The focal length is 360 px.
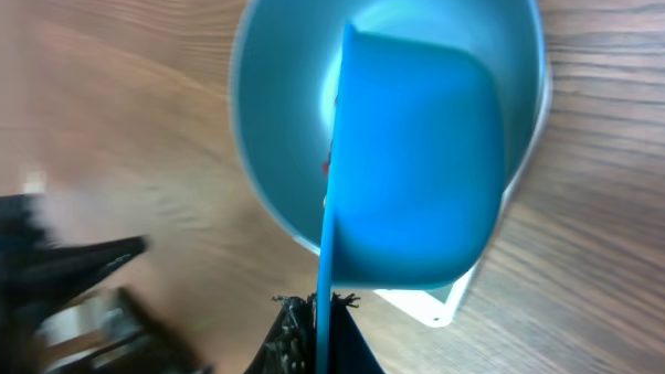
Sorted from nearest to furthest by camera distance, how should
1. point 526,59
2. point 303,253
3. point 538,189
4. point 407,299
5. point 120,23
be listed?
point 526,59, point 538,189, point 407,299, point 303,253, point 120,23

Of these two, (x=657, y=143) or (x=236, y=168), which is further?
(x=236, y=168)

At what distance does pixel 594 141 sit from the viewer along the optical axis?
201mm

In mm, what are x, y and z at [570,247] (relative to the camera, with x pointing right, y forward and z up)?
(141, 215, -36)

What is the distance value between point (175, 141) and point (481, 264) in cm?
36.5

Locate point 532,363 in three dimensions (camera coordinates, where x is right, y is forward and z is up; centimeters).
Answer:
(13.1, 23.5, -11.5)

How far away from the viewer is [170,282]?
0.487 meters

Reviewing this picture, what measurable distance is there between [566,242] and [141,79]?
1.602 feet

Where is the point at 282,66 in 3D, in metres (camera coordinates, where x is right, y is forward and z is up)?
(-0.032, 0.225, 0.076)

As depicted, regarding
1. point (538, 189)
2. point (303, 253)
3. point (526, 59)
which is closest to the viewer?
point (526, 59)

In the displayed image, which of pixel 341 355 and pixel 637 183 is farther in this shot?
pixel 637 183

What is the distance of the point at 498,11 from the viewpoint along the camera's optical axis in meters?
0.163

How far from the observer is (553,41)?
0.205m

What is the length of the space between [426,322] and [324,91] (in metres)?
0.180

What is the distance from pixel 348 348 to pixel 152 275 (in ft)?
1.736

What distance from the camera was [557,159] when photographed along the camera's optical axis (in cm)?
21.2

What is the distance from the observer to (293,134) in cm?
24.0

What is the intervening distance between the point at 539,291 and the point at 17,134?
3.091 ft

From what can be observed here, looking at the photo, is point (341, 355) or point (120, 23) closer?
point (341, 355)

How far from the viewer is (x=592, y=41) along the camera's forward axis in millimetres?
195

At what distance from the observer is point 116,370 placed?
1.423 ft

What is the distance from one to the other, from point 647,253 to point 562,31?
0.130 meters

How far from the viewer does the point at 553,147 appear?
8.35 inches
